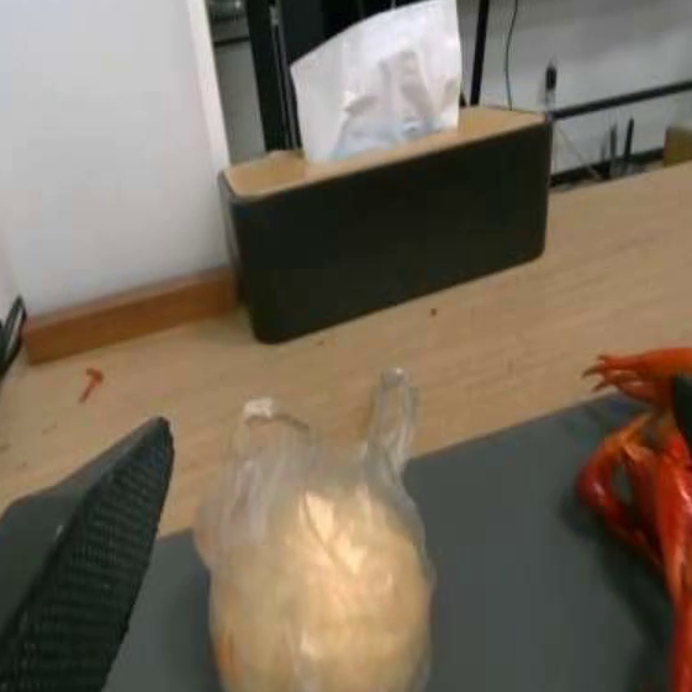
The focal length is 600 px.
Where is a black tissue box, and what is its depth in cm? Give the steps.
Pixel: (386, 216)
Edges: (232, 257), (546, 187)
Apparent span = √((546 − 232)² + (257 − 187)²) = 322 px
Actual span ≈ 21.9 cm
Depth = focal length × actual span / apparent span = 600 × 21.9 / 322 = 40.8 cm
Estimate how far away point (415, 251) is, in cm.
40.0
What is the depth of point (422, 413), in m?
0.32
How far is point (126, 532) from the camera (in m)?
0.10
